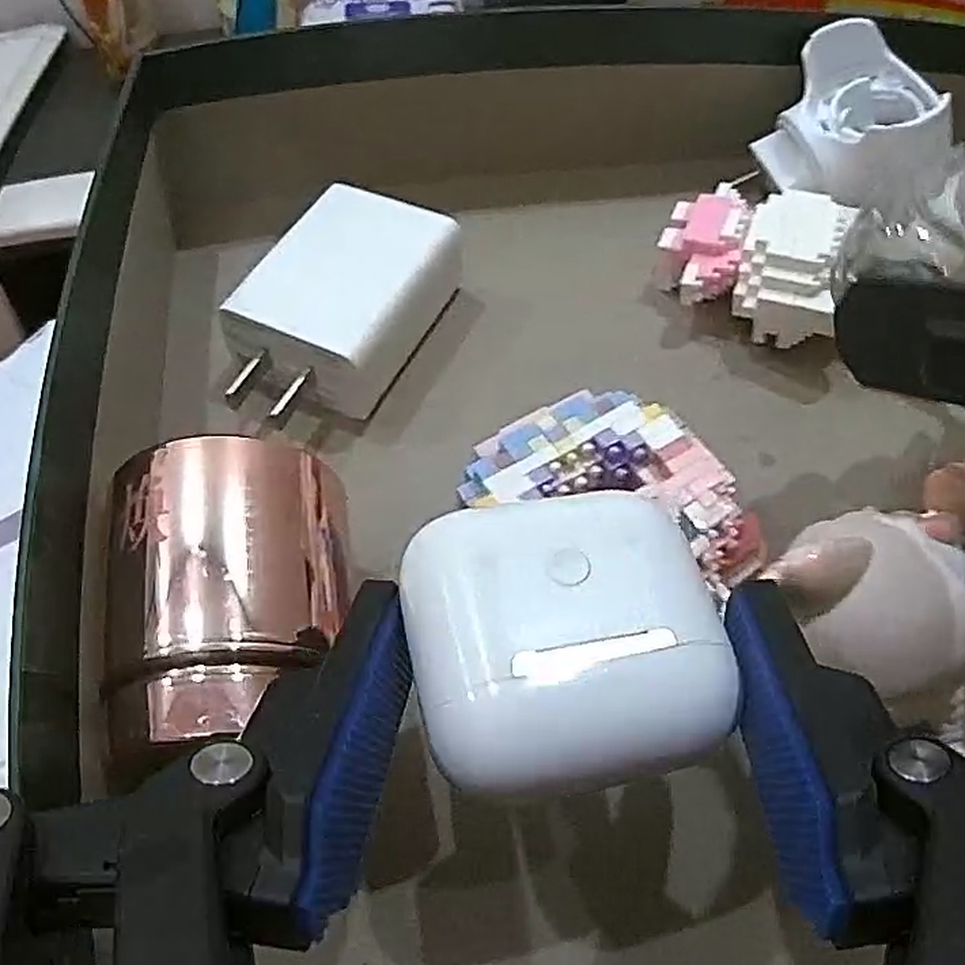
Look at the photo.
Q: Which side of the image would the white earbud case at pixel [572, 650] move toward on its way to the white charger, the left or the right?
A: Left.
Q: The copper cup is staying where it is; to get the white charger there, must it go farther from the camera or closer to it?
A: Closer.
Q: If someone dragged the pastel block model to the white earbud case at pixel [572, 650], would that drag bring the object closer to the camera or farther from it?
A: Closer.
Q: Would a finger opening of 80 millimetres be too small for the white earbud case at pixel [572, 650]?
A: No.
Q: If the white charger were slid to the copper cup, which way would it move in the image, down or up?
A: Down.
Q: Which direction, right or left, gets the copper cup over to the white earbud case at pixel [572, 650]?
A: Right.
